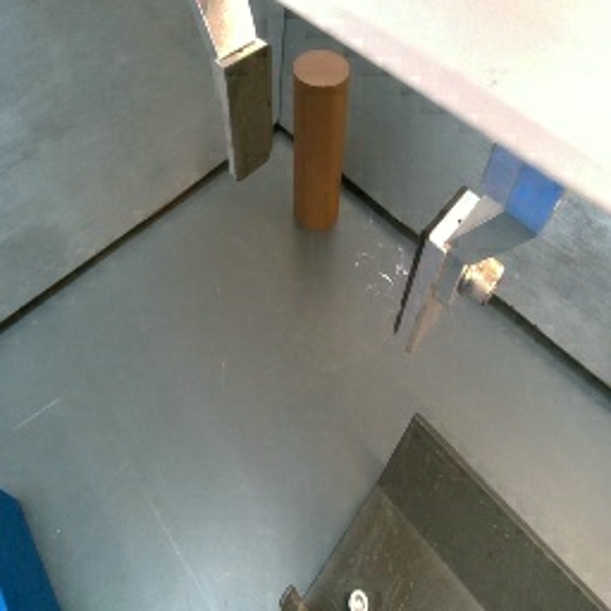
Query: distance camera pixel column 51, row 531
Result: approx. 21.5 centimeters
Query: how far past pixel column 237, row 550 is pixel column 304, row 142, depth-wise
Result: approx. 6.7 centimeters
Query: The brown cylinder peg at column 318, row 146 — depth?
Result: approx. 27.7 centimeters
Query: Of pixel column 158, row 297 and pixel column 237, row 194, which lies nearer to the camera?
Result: pixel column 158, row 297
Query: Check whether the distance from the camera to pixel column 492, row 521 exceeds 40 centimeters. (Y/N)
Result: N
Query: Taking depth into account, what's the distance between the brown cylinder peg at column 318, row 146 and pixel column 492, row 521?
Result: approx. 21.0 centimeters
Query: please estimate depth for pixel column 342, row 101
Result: approx. 26.3 centimeters
